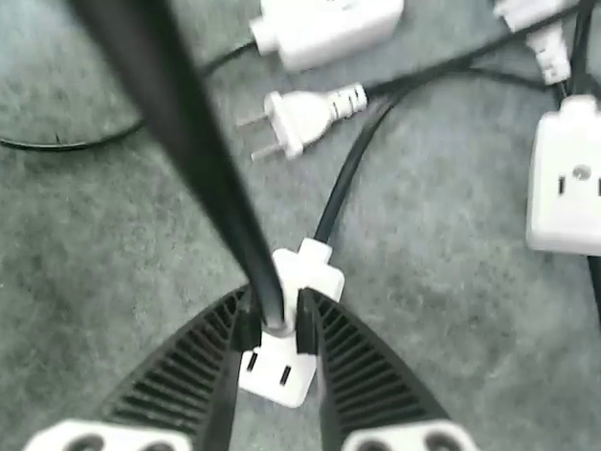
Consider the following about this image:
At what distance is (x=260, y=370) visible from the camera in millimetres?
149

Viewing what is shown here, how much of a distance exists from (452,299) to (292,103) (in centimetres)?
9.3

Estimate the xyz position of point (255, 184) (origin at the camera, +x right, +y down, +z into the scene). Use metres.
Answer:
(-0.017, -0.016, 0.165)

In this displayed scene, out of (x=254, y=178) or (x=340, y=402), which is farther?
(x=254, y=178)

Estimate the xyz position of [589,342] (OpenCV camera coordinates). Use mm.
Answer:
(108, 44, 160)

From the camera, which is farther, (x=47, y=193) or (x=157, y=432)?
(x=47, y=193)

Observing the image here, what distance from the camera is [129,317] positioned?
0.160m

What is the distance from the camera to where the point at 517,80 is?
0.170m

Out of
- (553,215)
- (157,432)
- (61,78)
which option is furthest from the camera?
(61,78)

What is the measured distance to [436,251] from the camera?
0.533 feet

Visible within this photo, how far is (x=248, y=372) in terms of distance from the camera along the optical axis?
14.9cm

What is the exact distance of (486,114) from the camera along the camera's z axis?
0.555ft

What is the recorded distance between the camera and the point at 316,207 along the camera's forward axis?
16.4 cm

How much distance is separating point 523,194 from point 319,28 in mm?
99

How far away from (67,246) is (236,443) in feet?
0.311

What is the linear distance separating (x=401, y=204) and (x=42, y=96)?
5.66 inches

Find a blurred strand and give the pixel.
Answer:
(176, 122)

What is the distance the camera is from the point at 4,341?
159mm
